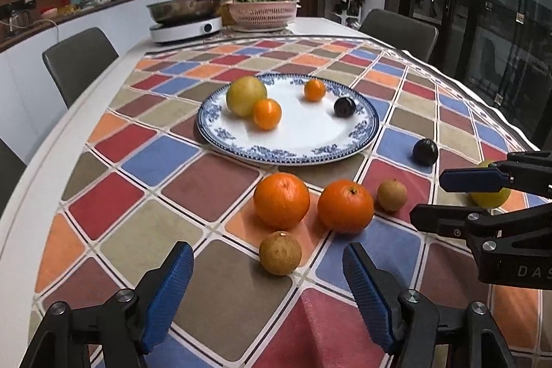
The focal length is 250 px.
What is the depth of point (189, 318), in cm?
13.6
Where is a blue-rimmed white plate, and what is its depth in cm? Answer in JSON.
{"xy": [310, 135], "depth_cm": 26.8}
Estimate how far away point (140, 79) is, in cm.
44.5
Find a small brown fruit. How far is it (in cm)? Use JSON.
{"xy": [281, 252], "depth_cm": 14.6}
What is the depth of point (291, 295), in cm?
14.8
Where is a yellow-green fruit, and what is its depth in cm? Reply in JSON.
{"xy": [246, 90], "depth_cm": 27.1}
